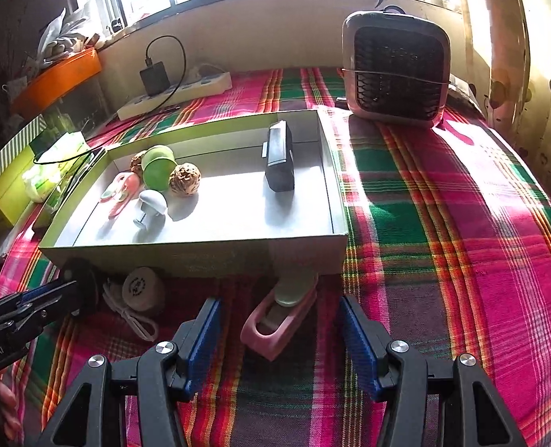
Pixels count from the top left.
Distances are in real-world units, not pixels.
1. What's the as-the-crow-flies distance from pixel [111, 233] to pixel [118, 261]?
7.2 cm.
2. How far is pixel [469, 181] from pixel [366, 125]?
12.9 cm.
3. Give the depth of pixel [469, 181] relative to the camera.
17.5 cm.
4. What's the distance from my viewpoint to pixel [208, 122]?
21.8 cm.
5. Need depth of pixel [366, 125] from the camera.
24.9 cm.
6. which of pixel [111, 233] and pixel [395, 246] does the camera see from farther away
Pixel [111, 233].
